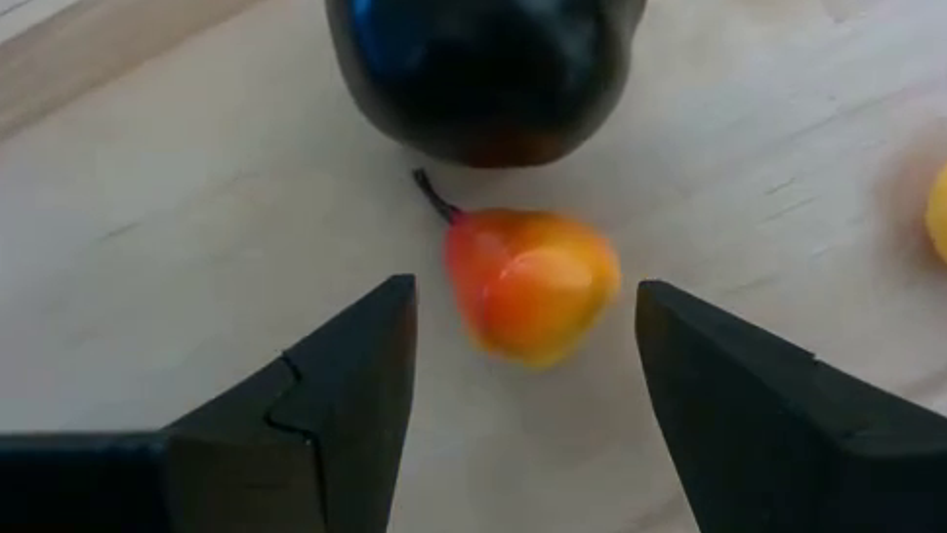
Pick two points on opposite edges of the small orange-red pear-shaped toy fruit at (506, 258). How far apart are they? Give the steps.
True span ≈ 2.6 cm
Endpoints: (479, 342), (523, 210)
Span in pixels = √((523 - 479)² + (342 - 210)²) = 139 px
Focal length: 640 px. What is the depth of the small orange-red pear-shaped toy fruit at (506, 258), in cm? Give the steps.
Distance from the camera = focal length · true span / span in pixels = 640 · 2.6 / 139 = 12.0 cm
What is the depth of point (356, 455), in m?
0.071
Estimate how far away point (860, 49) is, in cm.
13.5
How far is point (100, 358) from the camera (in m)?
0.144
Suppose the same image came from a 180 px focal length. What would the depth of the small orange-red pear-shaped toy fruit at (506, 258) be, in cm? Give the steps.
Distance from the camera = focal length · true span / span in pixels = 180 · 2.6 / 139 = 3.4 cm
